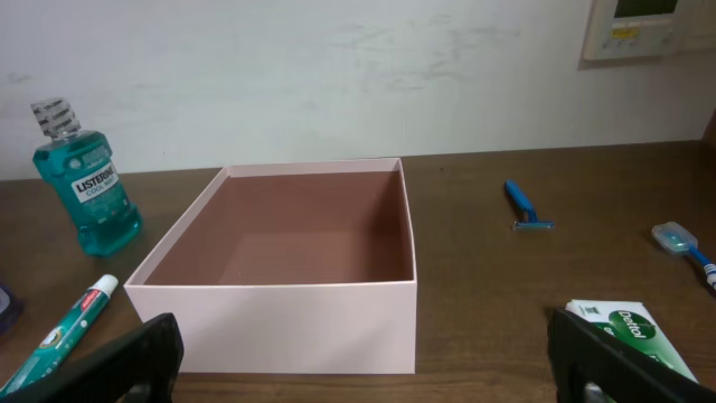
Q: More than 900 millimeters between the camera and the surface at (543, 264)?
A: no
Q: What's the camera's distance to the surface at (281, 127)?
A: ~60.7 centimeters
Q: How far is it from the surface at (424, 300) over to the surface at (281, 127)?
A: ~39.5 centimeters
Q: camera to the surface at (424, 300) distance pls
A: ~33.2 centimeters
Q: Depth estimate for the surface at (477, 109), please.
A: ~58.4 centimeters
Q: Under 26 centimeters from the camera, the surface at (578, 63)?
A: no
